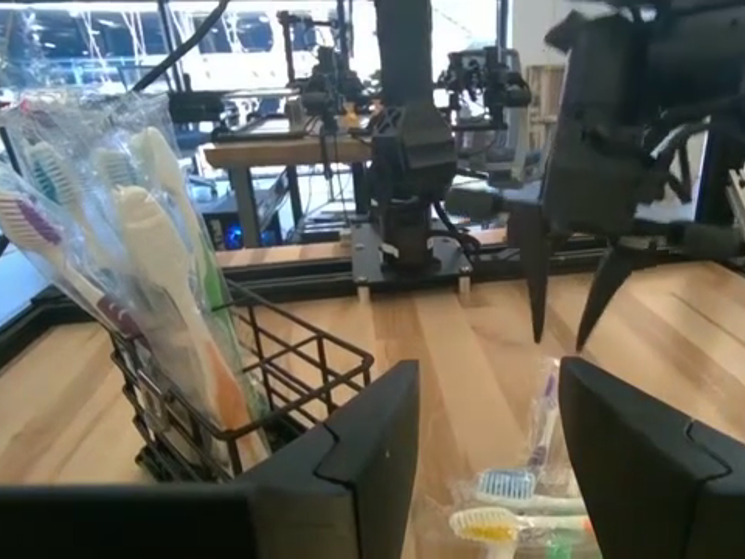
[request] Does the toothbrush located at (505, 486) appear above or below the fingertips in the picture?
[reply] below
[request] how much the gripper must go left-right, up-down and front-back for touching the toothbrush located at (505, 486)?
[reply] 1.9 centimeters to the right / 13.3 centimeters down / 11.3 centimeters forward
